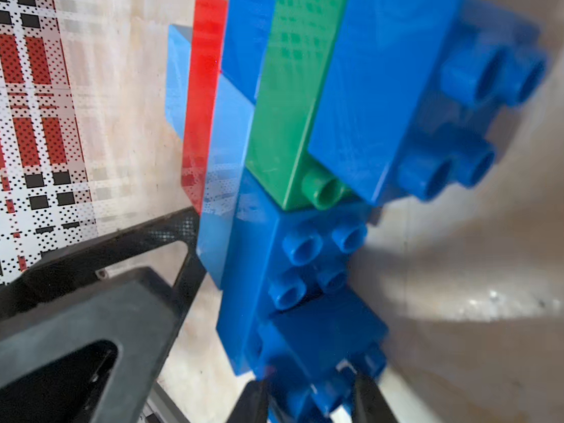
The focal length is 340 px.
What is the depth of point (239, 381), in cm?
19.5
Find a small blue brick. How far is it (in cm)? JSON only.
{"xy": [290, 251], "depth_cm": 8.2}
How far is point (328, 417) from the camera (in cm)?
9.0
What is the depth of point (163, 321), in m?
0.083
